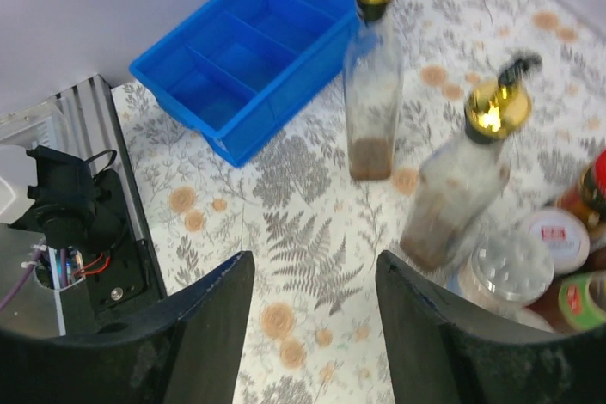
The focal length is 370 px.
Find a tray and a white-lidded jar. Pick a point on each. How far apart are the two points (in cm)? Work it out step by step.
Tray: at (227, 90), depth ≈ 57.2 cm
White-lidded jar: at (551, 223), depth ≈ 34.5 cm
Offset across the image ≈ 40.8 cm
Depth offset = 57.2 − 34.5 = 22.7 cm
Total distance = √(offset across the image² + depth offset²) = √(40.8² + 22.7²) = 46.7 cm
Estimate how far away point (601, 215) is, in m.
0.33
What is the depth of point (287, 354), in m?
0.42
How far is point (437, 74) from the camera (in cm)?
54.9
